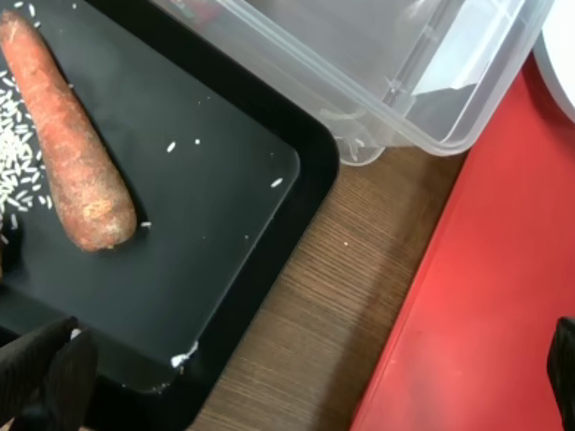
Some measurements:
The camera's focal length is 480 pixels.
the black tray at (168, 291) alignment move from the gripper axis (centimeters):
left 9; down 11
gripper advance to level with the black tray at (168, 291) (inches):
6
